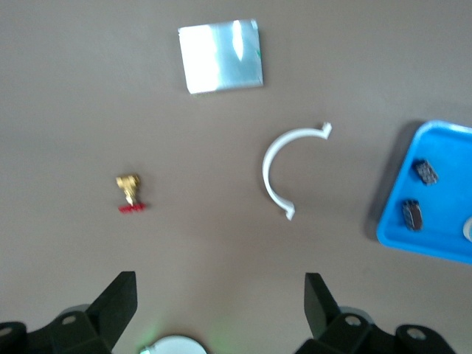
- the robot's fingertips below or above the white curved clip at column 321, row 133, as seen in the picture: Below
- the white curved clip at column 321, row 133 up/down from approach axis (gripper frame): Up: 4.6 in
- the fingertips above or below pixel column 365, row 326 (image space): Above
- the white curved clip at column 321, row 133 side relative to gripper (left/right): Right
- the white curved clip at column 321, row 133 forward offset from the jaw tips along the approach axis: 14.9 in
